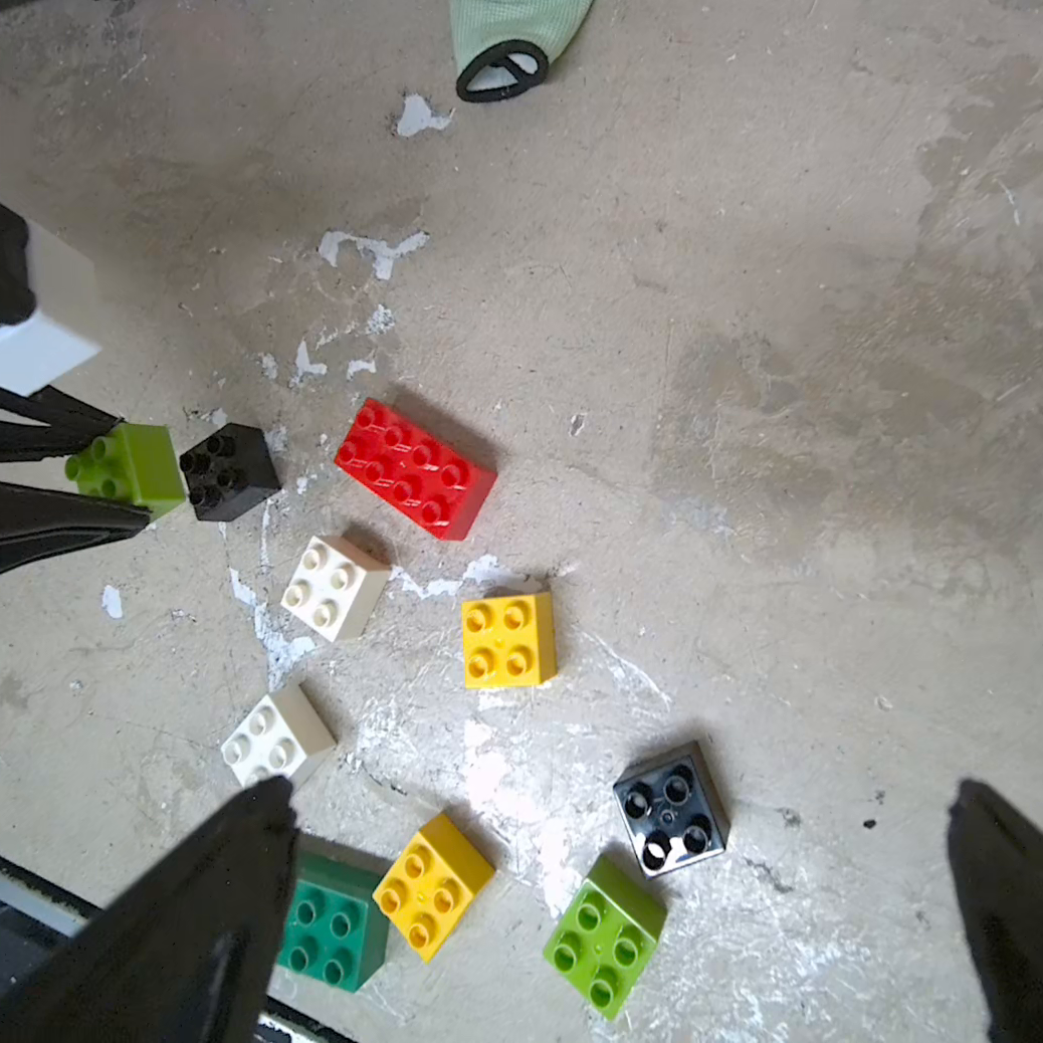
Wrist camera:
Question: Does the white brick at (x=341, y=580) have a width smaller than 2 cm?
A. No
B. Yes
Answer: A. No

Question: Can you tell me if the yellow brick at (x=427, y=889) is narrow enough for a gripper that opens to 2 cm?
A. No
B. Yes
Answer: A. No

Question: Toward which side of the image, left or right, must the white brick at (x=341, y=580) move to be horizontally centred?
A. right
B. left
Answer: A. right

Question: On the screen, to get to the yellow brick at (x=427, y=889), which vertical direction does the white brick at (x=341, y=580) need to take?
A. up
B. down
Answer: B. down

